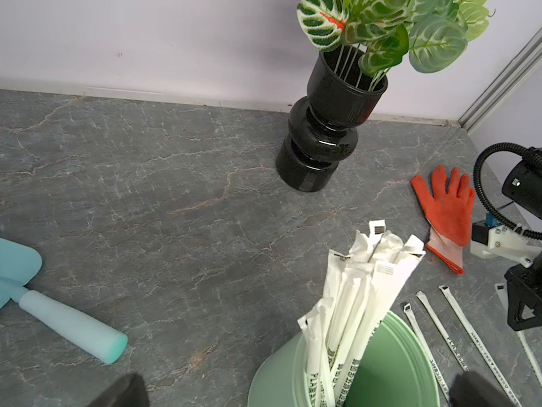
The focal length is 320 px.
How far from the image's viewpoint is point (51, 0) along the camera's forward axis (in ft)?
1.341

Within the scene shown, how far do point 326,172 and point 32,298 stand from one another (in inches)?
14.14

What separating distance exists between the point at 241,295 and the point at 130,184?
0.634 ft

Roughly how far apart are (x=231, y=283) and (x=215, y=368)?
8.9 cm

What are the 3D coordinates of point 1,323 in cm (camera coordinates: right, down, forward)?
(-24.2, 10.2, 30.3)

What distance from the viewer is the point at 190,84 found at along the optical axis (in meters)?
0.533

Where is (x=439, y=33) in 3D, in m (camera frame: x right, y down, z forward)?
(0.171, -0.161, 0.312)

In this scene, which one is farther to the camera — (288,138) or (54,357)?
(288,138)

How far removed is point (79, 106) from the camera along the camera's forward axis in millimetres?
458

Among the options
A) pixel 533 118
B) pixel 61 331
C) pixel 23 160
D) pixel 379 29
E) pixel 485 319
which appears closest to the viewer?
pixel 379 29

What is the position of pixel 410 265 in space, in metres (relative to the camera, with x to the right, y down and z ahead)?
(0.086, 0.036, 0.187)

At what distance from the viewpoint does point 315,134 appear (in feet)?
1.332

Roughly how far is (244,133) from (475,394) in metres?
0.478

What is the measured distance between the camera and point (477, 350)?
422mm

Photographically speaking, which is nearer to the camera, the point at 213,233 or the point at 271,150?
the point at 213,233

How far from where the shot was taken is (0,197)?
0.364 meters

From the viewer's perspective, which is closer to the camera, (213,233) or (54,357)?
(54,357)

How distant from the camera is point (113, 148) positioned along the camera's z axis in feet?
1.434

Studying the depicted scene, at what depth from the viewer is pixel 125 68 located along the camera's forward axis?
0.491 m

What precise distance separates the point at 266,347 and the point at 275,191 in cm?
21.0

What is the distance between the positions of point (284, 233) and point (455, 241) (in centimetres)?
30.3

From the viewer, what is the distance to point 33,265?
13.06 inches

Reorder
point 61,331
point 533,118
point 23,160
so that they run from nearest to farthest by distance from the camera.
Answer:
1. point 61,331
2. point 23,160
3. point 533,118
